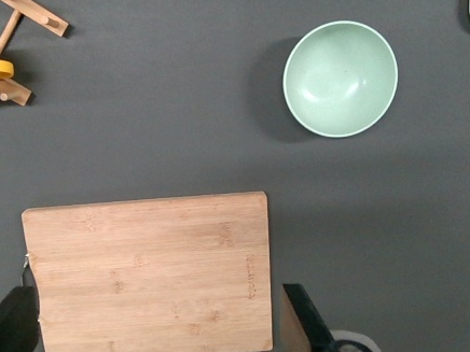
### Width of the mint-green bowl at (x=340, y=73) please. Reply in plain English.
134 millimeters or so.

